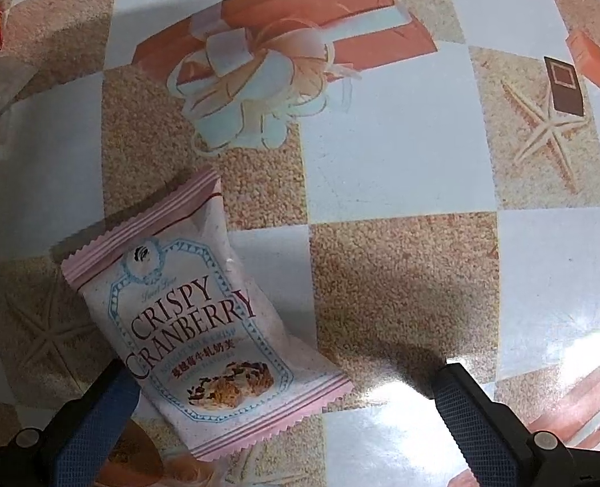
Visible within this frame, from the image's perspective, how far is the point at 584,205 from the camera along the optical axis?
0.117 meters

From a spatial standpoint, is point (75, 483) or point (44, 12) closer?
point (75, 483)

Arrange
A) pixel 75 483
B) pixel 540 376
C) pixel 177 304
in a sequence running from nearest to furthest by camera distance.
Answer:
pixel 75 483 < pixel 177 304 < pixel 540 376

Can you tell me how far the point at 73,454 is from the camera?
0.193 ft

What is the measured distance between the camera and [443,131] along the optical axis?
113 millimetres

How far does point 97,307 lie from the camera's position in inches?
3.74

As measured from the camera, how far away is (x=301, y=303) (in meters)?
0.113

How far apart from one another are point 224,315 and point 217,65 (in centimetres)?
8.3

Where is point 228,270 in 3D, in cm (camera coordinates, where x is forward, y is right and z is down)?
(10.0, -2.0, 0.8)

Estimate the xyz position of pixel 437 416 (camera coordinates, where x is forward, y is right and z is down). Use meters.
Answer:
(0.116, 0.053, 0.065)

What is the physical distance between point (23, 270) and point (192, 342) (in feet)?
0.263

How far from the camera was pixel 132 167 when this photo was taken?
4.28 inches

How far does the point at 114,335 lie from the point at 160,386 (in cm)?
2.2

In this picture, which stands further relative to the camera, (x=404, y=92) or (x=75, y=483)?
(x=404, y=92)

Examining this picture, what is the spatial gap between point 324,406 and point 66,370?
0.100 metres

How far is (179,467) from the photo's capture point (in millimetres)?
112

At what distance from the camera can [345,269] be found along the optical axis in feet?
0.370

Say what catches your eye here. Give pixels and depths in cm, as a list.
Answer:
- pink Crispy Cranberry packet (197, 323): 9.8 cm
